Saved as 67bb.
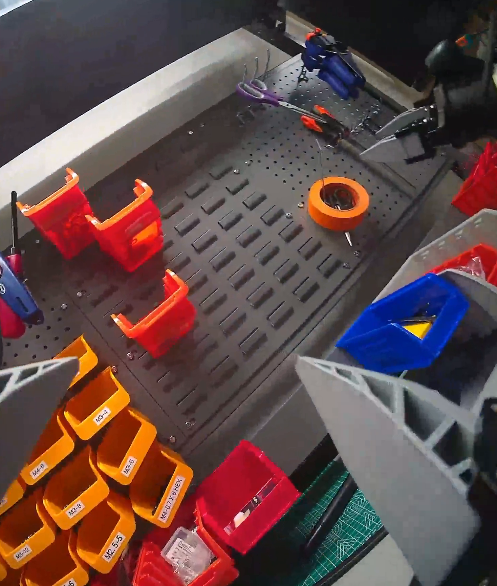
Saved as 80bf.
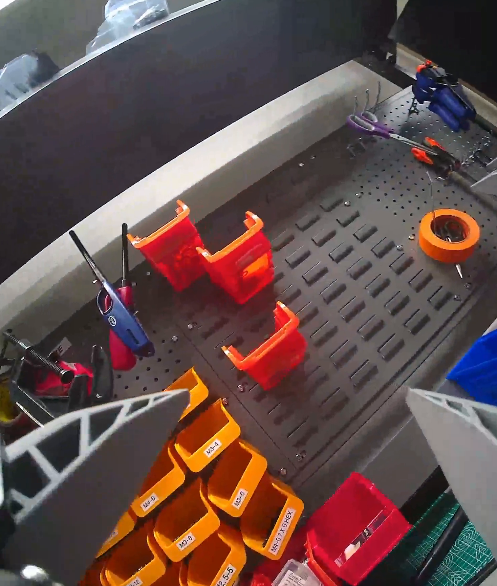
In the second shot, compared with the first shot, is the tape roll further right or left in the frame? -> right
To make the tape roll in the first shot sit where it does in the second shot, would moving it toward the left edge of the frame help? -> no
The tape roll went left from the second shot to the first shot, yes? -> yes
